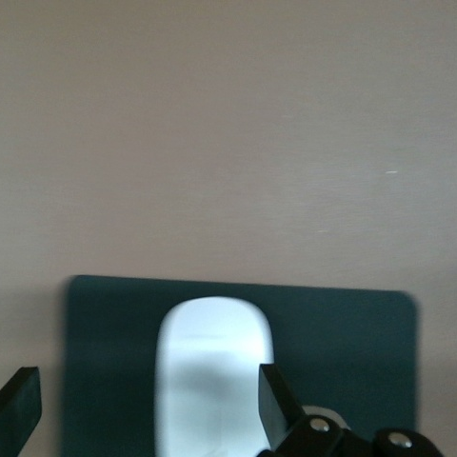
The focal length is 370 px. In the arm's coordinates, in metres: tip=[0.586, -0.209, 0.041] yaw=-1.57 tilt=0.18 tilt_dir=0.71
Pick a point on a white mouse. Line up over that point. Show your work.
White mouse: pixel (211, 371)
Where the gripper would land: (164, 347)
Offset right in the picture ≈ 0.026 m
Offset up in the picture ≈ -0.012 m
Picture right, in the arm's axes = (cos(yaw), sin(yaw)) = (cos(-1.57), sin(-1.57)) = (0.001, -1.000)
Picture up, in the arm's axes = (-sin(yaw), cos(yaw)) = (1.000, 0.001)
Move = offset right × picture right + offset up × picture up = 0.026 × (0.001, -1.000) + (-0.012) × (1.000, 0.001) = (-0.012, -0.026) m
Goal = tip + move = (0.586, -0.209) + (-0.012, -0.026) = (0.574, -0.235) m
Distance to move = √((-0.012)² + (-0.026)²) = 0.029 m
Lined up before moving (within 0.02 m)? 0.029 ≥ 0.02, so no
